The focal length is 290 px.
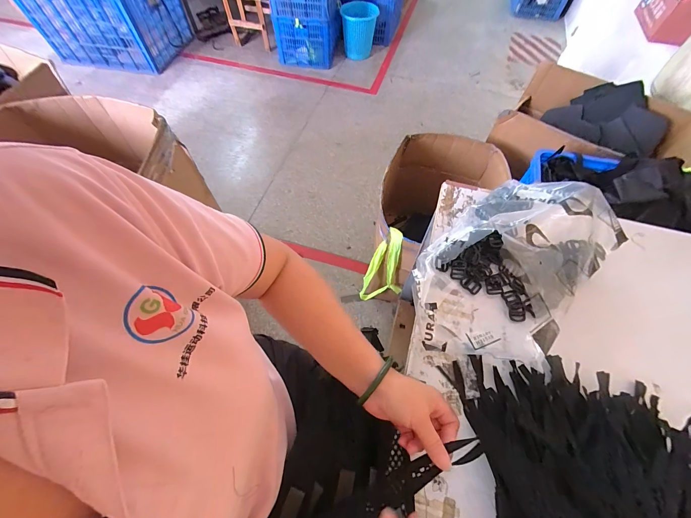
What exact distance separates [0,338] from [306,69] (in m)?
2.560

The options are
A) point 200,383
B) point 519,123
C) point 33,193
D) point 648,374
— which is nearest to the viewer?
point 33,193

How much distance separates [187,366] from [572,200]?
60.0 centimetres

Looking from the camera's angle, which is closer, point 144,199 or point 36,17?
point 144,199

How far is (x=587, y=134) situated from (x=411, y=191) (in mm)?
727

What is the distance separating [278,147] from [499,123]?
1.178 metres

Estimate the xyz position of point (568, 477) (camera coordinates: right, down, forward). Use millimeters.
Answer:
(258, 253, 335)

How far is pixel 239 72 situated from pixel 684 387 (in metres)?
2.498

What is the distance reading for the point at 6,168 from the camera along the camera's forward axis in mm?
148

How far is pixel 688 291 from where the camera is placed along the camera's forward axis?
52.4 centimetres

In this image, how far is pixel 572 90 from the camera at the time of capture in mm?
1136

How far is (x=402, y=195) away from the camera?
1.368m

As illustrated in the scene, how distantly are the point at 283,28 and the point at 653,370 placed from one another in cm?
232.7

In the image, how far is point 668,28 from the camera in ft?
3.643

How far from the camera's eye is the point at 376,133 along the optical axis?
5.545ft

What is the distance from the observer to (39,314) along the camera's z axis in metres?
0.136

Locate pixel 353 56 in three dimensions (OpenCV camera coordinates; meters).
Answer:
(0.066, -1.616, 2.316)

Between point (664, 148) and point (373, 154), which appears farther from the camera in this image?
point (373, 154)

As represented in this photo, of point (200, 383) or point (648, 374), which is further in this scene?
point (648, 374)

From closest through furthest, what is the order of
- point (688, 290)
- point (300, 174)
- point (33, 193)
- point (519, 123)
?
point (33, 193)
point (688, 290)
point (519, 123)
point (300, 174)

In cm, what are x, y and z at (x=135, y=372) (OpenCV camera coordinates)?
(-13.5, 7.3, 18.7)

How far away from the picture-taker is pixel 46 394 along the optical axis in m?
0.134

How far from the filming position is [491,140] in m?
1.089
